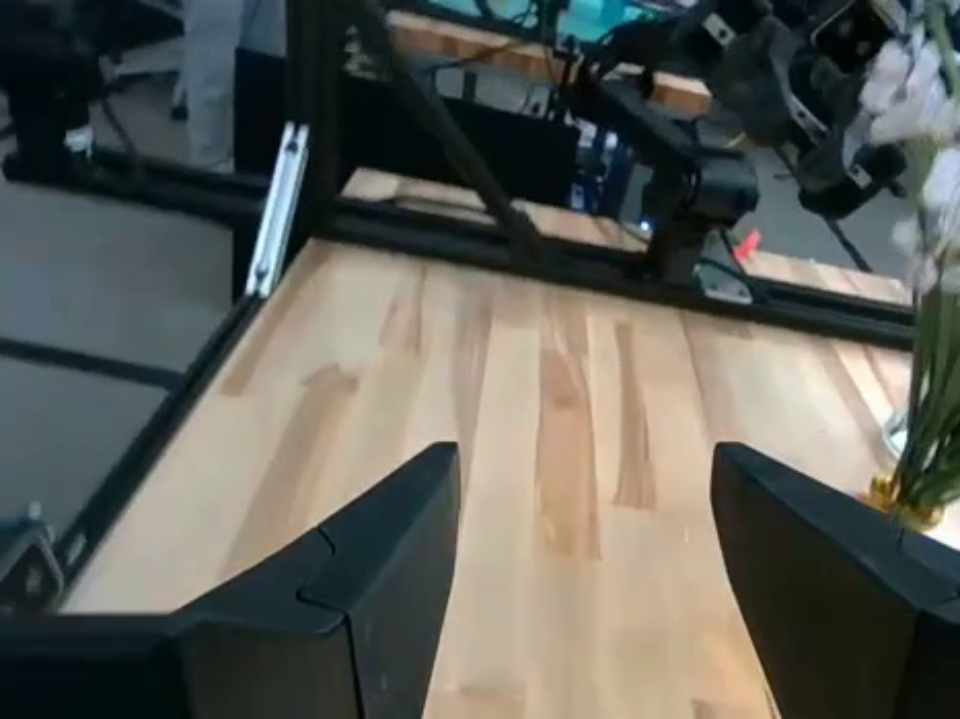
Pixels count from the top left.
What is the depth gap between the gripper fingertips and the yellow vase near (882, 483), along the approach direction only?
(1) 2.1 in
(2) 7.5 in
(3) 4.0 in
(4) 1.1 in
2
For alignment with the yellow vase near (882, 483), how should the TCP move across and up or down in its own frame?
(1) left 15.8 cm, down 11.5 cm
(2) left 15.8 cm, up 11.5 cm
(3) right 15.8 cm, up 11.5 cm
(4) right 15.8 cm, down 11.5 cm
4
